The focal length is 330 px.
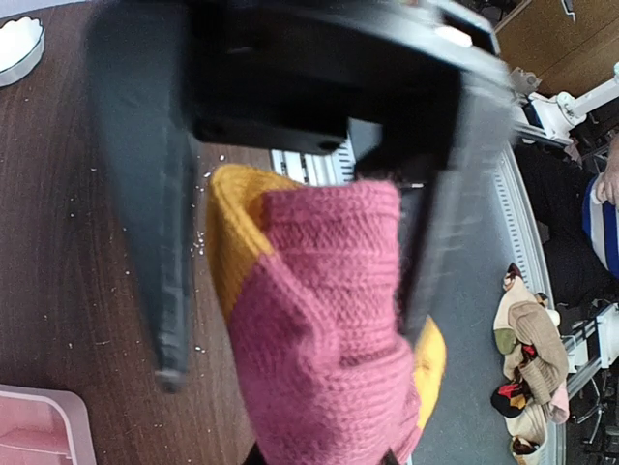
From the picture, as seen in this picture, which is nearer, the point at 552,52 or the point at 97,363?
the point at 97,363

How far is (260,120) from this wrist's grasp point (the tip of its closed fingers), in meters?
0.09

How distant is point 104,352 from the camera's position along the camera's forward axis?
12.23 inches

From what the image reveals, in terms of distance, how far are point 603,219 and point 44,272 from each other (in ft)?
4.30

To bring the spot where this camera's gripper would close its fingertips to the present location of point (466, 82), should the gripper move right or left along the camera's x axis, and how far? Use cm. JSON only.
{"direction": "right", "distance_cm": 3.2}

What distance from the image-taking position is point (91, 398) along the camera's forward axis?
11.38 inches

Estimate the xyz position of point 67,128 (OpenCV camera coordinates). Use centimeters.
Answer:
(-35.6, -16.1, 34.9)

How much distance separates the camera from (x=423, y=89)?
71 mm

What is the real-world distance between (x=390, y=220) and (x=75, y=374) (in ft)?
1.34

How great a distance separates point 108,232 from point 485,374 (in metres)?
0.61

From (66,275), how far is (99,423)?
18.2 cm

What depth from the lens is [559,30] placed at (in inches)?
58.79

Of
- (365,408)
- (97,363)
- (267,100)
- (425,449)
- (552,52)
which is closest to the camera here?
(365,408)

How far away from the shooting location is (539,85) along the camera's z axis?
1955 mm

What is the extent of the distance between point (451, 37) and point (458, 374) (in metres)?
0.52

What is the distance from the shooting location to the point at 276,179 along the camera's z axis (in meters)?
0.07

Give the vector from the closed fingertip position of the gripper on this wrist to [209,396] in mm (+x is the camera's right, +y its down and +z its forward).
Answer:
(-129, 129, 248)

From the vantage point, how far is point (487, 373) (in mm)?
483

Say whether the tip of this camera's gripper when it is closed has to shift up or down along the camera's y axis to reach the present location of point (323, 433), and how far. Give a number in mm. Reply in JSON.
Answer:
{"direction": "up", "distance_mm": 22}

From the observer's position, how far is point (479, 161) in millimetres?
66

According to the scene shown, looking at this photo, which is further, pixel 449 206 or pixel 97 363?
pixel 97 363

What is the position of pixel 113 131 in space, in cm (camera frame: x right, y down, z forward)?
(-3.5, -1.9, 4.6)

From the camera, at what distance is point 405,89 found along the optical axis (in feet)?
0.24

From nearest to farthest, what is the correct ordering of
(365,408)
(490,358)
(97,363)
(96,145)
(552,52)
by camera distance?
(365,408) < (97,363) < (96,145) < (490,358) < (552,52)

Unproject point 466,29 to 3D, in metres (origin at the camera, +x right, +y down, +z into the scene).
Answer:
(0.041, -0.058, 0.070)

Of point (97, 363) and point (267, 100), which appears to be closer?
point (267, 100)

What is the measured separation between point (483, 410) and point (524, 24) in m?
2.45
